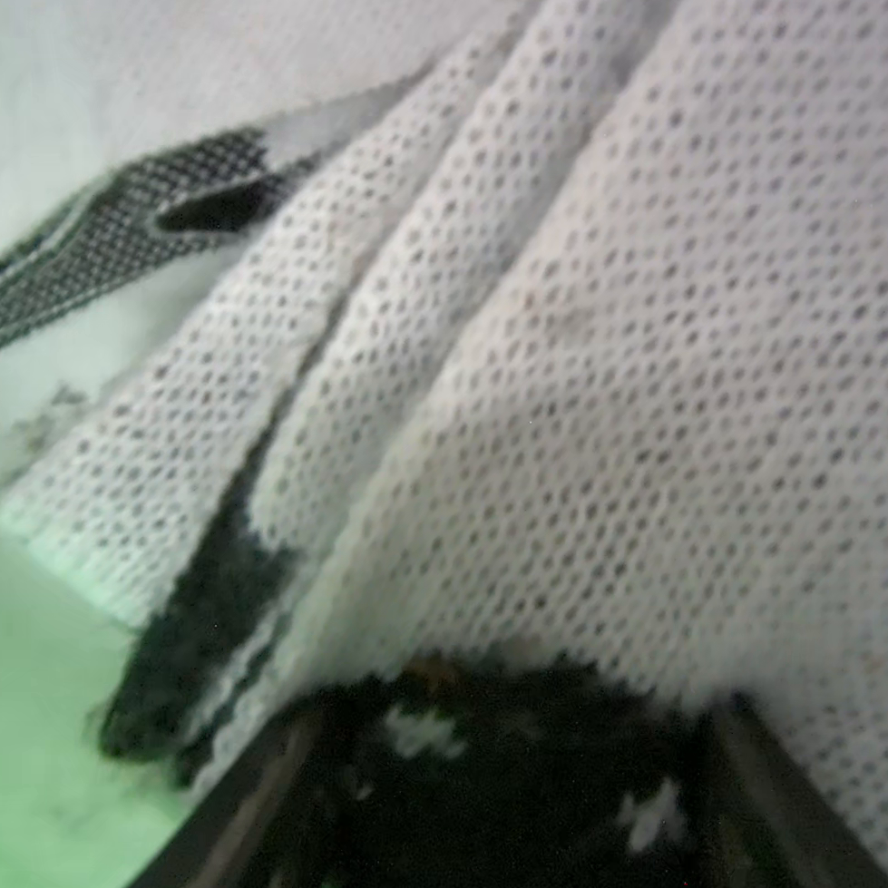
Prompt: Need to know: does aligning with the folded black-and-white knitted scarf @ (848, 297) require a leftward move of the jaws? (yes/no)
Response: no

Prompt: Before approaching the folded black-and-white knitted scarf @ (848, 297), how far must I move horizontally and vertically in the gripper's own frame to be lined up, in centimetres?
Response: right 4.2 cm, up 6.2 cm

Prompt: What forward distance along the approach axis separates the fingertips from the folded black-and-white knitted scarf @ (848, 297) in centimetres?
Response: 0.8 cm

